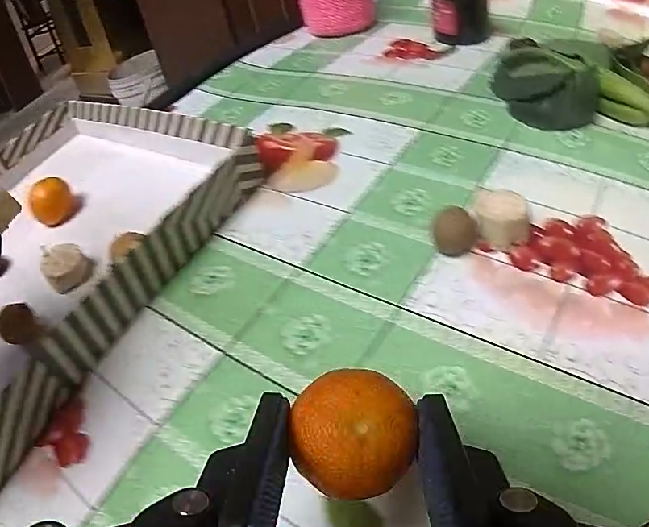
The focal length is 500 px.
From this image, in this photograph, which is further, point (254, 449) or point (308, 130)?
point (308, 130)

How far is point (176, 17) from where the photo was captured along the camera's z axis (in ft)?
4.849

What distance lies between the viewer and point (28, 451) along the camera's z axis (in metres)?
0.200

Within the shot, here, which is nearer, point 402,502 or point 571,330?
point 402,502

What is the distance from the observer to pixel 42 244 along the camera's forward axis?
1.003ft

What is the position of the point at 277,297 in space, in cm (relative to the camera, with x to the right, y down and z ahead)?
(-2.3, 1.7, 24.3)

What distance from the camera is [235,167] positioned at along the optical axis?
0.286 meters

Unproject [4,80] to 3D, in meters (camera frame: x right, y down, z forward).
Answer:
(-2.387, -1.367, 2.948)

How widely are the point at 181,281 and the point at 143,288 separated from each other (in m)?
0.023

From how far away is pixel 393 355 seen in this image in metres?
0.208

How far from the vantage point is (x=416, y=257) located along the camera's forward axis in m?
0.246

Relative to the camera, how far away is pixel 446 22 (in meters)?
0.418

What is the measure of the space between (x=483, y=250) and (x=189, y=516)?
20.2cm

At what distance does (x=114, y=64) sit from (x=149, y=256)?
2106mm

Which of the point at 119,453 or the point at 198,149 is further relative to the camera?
the point at 198,149

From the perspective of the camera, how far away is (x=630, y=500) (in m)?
0.139

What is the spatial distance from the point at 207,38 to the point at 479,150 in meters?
1.445
